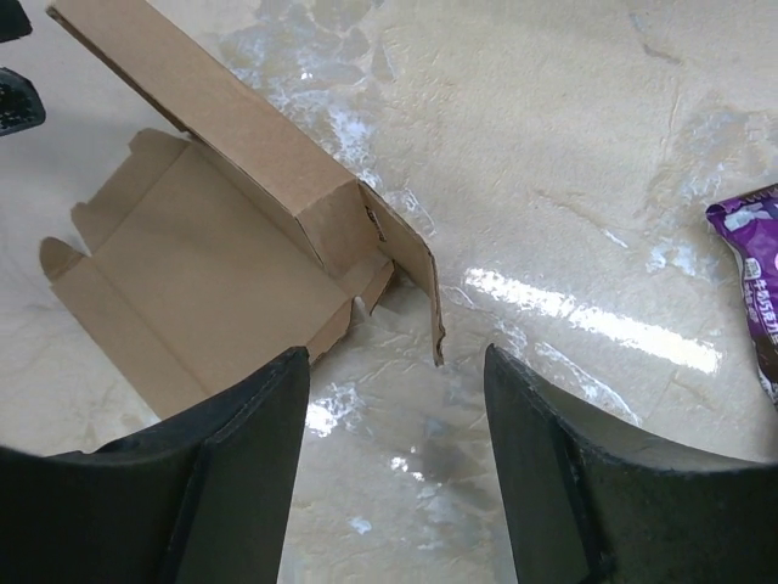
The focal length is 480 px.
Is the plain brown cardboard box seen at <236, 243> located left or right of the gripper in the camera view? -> left
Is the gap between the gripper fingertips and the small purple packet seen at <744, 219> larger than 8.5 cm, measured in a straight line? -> yes
